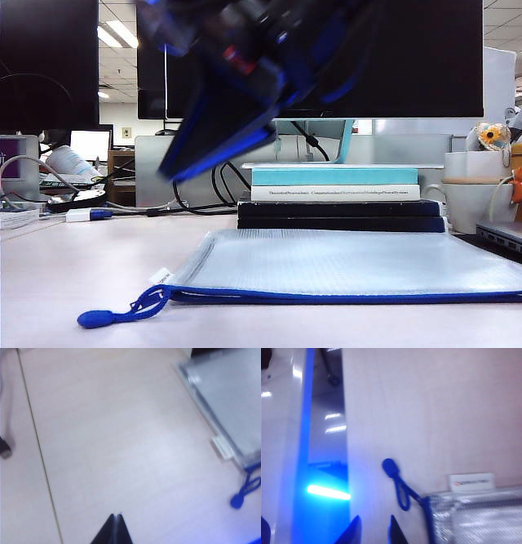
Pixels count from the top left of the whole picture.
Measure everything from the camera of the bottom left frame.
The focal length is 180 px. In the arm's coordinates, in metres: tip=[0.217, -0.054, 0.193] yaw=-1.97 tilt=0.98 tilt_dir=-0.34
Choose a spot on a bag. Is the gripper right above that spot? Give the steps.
Bag: at (228, 401)
Where the gripper would land: (135, 533)
Error right in the image: about 0.161 m
Error up in the image: about 0.215 m
Image right, in the arm's axes = (cos(yaw), sin(yaw)) = (cos(-1.97), sin(-1.97)) = (-0.389, -0.921)
Image up, in the arm's axes = (-sin(yaw), cos(yaw)) = (0.921, -0.389)
Move = error right * image right + error up * image up = 0.161 * (-0.389, -0.921) + 0.215 * (0.921, -0.389) = (0.135, -0.232) m
Target = tip + move = (0.217, -0.054) + (0.135, -0.232) = (0.352, -0.286) m
Length of the move = sqrt(0.135^2 + (-0.232)^2) = 0.268 m
Lined up (within 0.02 m)? 0.268 >= 0.02, so no
